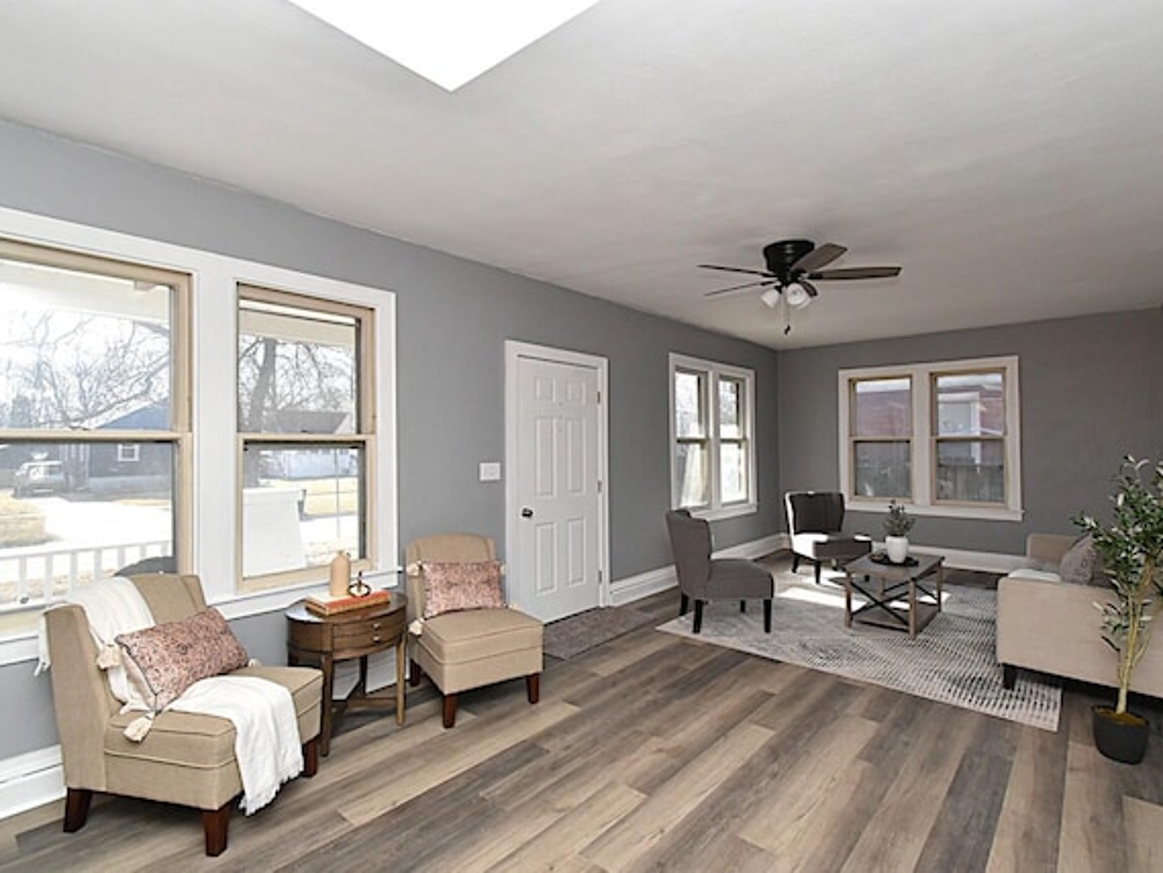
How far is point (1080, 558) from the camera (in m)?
3.234
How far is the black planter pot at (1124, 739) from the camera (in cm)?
257.0
